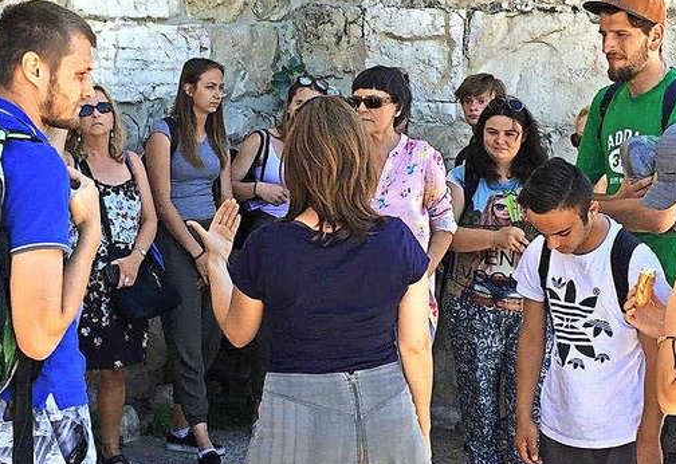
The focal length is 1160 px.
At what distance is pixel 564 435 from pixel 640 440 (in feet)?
0.84

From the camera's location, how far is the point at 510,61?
5932mm

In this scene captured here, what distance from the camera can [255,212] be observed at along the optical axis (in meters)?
5.53

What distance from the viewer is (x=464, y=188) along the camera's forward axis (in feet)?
16.7

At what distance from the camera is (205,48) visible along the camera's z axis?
591 cm

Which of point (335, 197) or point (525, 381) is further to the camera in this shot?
point (525, 381)

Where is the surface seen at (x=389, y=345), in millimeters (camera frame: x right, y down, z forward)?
(127, 279, 2860)

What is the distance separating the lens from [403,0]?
6.16 m

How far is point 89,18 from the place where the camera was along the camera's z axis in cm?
525

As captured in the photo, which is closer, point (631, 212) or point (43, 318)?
point (43, 318)

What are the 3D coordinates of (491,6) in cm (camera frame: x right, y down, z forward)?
(78, -116, 594)

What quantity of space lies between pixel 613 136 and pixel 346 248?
1.77m

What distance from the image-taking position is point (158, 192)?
5191mm

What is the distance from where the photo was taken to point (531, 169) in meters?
5.05

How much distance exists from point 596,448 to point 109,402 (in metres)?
2.32

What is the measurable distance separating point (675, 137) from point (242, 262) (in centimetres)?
156

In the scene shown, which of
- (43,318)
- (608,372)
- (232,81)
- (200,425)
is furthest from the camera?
(232,81)

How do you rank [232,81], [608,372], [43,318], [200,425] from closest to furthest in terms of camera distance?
1. [43,318]
2. [608,372]
3. [200,425]
4. [232,81]

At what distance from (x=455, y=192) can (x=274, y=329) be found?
2.38 meters

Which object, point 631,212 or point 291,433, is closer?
point 291,433

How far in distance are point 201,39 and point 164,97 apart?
40 cm

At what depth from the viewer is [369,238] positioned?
2.79m

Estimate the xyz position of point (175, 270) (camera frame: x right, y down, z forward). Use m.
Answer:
(-0.74, 0.17, 5.25)
